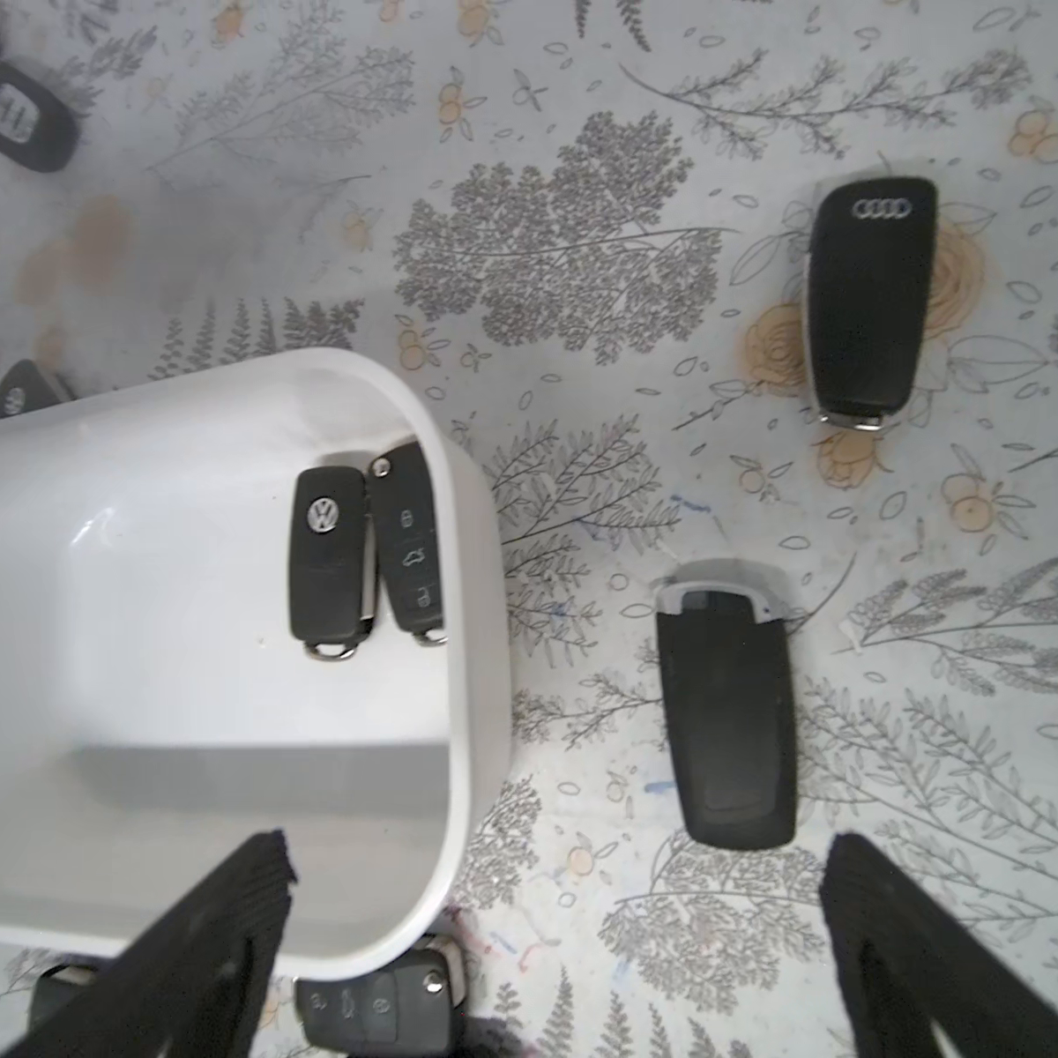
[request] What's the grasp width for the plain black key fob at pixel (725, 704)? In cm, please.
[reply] I'd say 3.9 cm.
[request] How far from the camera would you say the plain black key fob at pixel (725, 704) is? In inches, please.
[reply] It's roughly 7.1 in from the lens.
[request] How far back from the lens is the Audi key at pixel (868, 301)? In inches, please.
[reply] I'd estimate 6.9 in.
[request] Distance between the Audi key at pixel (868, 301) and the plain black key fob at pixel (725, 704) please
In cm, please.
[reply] About 12.0 cm apart.
